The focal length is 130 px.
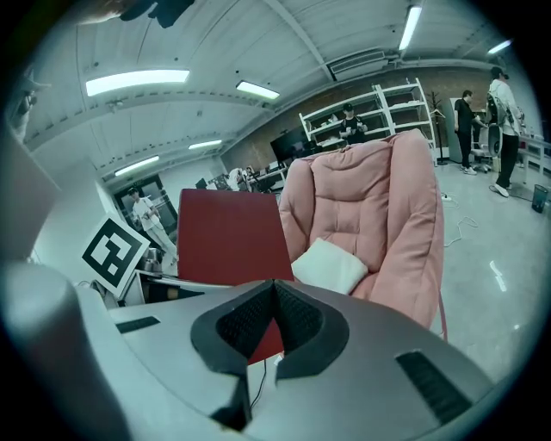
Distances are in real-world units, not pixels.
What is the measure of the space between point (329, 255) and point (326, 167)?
1.269 feet

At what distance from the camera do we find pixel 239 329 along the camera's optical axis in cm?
6.6

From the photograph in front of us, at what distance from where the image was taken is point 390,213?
1.147 ft

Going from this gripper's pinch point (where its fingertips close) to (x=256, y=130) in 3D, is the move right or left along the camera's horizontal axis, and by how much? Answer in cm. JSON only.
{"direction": "left", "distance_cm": 66.7}

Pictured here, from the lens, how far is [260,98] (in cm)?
260.4

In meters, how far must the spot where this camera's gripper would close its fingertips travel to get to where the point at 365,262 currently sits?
0.449

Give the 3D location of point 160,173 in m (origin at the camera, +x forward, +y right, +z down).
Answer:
(3.515, -4.003, -1.613)

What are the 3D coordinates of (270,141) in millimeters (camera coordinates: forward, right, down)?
(3825, -160, -2519)

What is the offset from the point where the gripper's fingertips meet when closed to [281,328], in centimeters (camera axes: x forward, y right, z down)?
(-1.4, 1.2, 4.0)

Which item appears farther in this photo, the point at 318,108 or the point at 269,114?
the point at 269,114

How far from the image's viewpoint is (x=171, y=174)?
377.6 cm

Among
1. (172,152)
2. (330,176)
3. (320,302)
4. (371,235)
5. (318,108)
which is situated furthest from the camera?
(172,152)

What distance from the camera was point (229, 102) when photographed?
2182mm

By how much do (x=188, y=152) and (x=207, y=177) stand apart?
124.2 centimetres

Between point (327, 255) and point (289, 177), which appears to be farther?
point (289, 177)

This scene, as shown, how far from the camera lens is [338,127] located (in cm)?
263.7

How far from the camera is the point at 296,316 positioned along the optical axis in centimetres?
7.7

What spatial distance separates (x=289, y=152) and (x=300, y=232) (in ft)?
11.621

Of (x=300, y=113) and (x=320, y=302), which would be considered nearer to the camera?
(x=320, y=302)

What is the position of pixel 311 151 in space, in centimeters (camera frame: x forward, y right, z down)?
(240.1, 71.5, -138.6)

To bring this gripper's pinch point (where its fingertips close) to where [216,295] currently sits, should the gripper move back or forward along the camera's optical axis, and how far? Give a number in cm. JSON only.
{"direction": "back", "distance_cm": 3.0}

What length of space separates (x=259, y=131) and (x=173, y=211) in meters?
4.037

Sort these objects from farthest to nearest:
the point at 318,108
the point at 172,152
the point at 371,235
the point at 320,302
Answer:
the point at 172,152 → the point at 318,108 → the point at 371,235 → the point at 320,302

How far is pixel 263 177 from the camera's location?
4.166m

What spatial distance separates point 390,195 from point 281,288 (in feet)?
1.613

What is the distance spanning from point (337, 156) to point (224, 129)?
461.4 cm

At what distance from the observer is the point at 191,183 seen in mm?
4245
